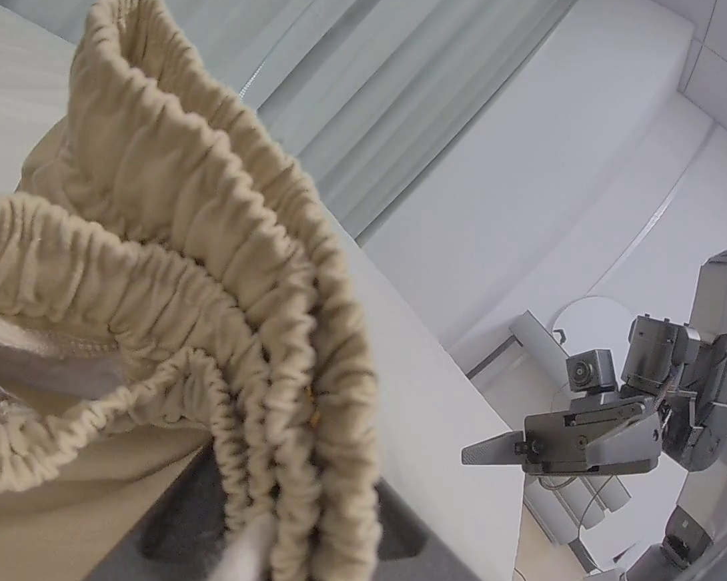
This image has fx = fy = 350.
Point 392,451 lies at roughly 43.3 cm from the camera.
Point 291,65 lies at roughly 112.7 cm from the camera.
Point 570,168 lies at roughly 190.4 cm from the camera.
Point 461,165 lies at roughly 209.6 cm from the camera.
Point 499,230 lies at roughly 204.7 cm from the camera.
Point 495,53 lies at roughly 172.2 cm from the camera.
